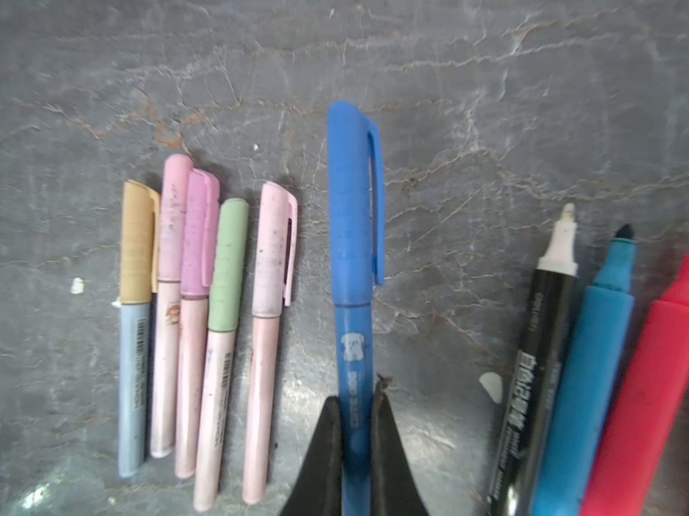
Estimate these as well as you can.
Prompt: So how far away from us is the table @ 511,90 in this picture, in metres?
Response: 0.126 metres

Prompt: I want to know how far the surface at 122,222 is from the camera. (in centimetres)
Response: 16.2 centimetres

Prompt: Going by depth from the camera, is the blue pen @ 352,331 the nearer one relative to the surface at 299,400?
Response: yes

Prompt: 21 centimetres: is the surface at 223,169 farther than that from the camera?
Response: no

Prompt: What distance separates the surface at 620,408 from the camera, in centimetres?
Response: 10.9 centimetres

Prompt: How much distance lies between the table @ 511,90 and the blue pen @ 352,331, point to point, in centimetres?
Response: 12.2 centimetres

